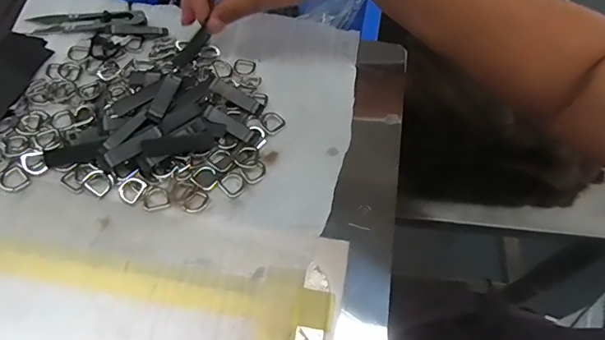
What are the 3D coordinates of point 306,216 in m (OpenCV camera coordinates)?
(0.003, 0.033, 0.328)

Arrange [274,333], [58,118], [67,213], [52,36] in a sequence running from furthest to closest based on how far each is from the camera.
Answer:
1. [52,36]
2. [58,118]
3. [67,213]
4. [274,333]

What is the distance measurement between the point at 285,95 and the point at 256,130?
0.142 ft

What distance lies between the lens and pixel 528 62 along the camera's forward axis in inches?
13.36

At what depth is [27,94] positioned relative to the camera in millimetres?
362

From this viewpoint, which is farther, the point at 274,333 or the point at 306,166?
the point at 306,166

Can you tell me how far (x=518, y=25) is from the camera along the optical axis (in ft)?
1.091

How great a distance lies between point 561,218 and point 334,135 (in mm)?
439

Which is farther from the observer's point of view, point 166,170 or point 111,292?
point 166,170

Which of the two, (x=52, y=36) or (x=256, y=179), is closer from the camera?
(x=256, y=179)

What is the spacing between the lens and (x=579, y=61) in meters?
0.330

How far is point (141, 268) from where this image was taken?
30.3 centimetres

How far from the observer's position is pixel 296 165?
349 mm

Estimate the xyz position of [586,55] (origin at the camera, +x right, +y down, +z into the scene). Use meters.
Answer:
(0.202, -0.082, 0.328)

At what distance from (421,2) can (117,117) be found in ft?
0.785

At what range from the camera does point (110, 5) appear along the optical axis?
0.418 metres

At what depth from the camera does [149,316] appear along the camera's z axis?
28.9 centimetres

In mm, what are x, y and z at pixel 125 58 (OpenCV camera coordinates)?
(-150, -94, 390)

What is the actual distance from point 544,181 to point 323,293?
404 millimetres

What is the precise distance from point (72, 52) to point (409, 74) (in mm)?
331

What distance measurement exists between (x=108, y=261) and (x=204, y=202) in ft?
0.240

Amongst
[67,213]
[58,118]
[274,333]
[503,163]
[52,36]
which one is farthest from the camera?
[503,163]

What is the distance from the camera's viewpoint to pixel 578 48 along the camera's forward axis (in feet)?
1.080
